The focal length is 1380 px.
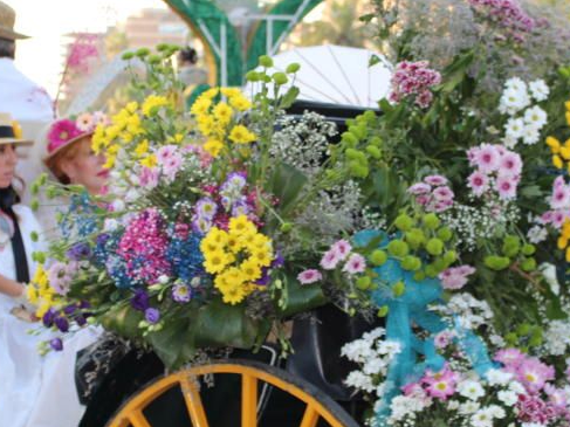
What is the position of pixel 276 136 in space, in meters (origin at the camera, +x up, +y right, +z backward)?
(0.19, -0.02, -3.44)

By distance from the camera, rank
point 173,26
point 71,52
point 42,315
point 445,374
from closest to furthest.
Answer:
point 445,374, point 42,315, point 71,52, point 173,26

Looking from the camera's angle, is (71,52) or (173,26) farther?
(173,26)

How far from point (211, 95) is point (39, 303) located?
80 centimetres

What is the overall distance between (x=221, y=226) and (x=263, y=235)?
0.12 meters

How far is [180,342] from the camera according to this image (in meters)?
3.37

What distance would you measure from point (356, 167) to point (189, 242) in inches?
17.5

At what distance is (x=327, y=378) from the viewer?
136 inches

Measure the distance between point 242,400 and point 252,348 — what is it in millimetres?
147

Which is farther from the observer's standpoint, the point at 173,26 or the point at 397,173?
the point at 173,26

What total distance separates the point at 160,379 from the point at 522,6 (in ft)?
4.41

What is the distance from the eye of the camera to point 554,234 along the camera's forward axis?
3.54 meters

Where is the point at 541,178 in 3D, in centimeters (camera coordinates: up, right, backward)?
(9, 65, -351)

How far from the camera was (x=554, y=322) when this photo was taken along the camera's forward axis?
3540 millimetres

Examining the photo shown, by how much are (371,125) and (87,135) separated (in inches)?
68.4

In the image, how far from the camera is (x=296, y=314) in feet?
11.0

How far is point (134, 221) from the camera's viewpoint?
11.3 feet

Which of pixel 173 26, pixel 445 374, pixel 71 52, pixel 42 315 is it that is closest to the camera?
pixel 445 374

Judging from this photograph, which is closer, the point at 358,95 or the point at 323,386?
the point at 323,386

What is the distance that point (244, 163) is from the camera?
135 inches

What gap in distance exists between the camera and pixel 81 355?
3940 millimetres

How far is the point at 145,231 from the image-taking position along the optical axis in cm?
340

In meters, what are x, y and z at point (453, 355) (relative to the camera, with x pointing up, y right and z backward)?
(-0.34, 0.40, -3.30)
